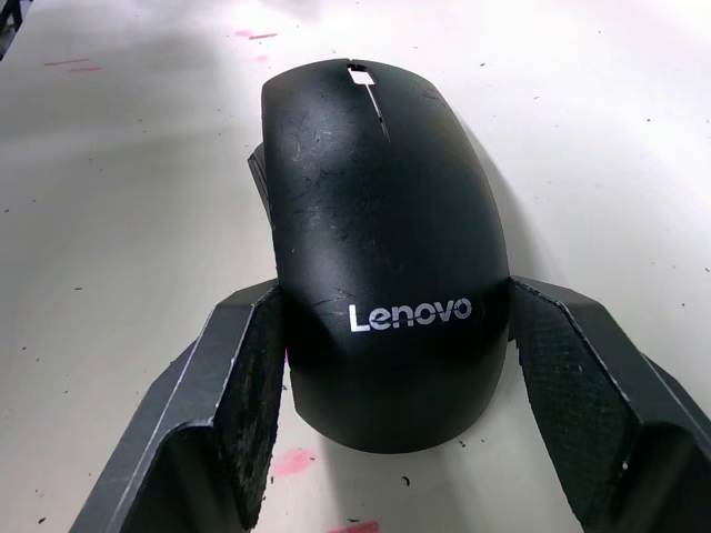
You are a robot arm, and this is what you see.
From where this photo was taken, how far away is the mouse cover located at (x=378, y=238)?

about 9.9 centimeters

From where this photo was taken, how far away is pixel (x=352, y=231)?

about 10.0 centimeters

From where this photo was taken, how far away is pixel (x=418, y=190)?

about 10.7 centimeters

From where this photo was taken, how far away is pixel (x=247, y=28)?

about 25.2 centimeters

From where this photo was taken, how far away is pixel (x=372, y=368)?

about 9.3 centimeters

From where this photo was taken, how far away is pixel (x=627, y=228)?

about 15.2 centimeters

